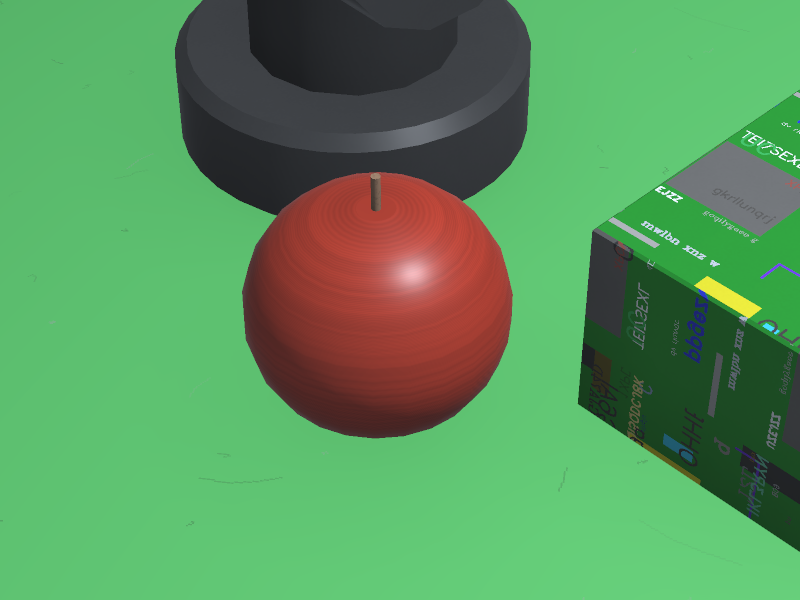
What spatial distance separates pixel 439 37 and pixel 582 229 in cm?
7.2

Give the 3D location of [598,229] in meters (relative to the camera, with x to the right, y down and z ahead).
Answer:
(0.050, -0.018, 0.469)

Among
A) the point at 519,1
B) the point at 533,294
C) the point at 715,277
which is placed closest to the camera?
the point at 715,277

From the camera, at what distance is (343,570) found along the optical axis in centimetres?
46.8

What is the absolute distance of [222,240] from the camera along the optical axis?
22.20 inches

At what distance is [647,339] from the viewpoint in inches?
18.67

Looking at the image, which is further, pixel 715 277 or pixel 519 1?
pixel 519 1

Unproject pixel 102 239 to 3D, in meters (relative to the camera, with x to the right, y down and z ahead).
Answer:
(-0.090, -0.018, 0.564)

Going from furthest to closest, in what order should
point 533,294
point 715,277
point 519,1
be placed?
point 519,1 > point 533,294 > point 715,277

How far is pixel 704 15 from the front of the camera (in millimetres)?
655

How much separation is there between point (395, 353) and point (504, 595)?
0.07 m

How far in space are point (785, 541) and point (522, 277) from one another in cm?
12.0

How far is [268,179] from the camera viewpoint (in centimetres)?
55.9

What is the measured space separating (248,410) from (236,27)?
13.9cm

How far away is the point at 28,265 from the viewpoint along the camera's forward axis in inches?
21.86

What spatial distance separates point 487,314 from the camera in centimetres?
47.1

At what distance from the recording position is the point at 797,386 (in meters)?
0.44

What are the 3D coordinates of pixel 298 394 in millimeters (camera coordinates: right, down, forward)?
(-26, 24, 474)

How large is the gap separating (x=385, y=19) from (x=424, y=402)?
11.5 centimetres

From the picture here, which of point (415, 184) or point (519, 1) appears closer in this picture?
point (415, 184)

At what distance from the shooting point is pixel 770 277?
0.46 m

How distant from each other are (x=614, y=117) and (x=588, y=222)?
5.5 centimetres

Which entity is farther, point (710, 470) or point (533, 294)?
point (533, 294)
